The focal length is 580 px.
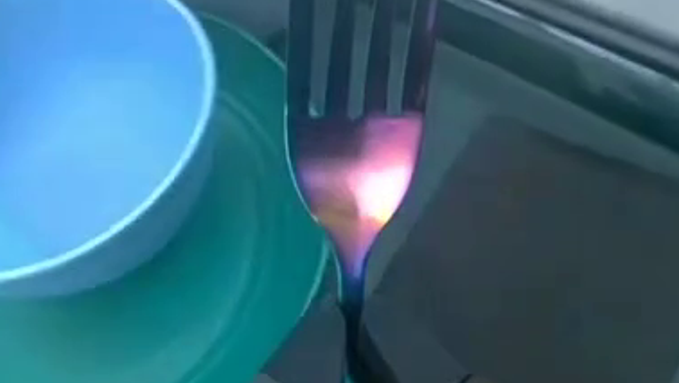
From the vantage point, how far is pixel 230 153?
0.911ft

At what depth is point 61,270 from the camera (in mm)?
183

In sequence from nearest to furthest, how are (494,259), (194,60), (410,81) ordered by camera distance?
(410,81) → (194,60) → (494,259)

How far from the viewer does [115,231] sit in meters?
0.183

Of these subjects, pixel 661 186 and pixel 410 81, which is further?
pixel 661 186

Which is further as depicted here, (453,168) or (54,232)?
(453,168)

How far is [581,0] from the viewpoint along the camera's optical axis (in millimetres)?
311

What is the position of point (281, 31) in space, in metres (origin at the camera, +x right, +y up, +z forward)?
(-0.032, 0.085, 0.316)

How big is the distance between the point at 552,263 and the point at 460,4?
0.146 meters

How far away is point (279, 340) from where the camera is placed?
0.223 metres

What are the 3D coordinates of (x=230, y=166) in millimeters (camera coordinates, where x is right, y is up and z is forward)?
(-53, 12, 276)

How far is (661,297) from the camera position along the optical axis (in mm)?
250

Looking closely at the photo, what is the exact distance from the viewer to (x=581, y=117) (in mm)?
295

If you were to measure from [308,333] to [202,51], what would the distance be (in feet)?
0.523

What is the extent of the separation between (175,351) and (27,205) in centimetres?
9.7

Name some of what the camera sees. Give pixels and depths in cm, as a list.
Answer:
- black napkin (566, 276): 25.7 cm
- teal-handled metal fork (354, 159): 11.3 cm

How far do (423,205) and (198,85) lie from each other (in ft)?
0.387

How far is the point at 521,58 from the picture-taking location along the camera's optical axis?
314 millimetres
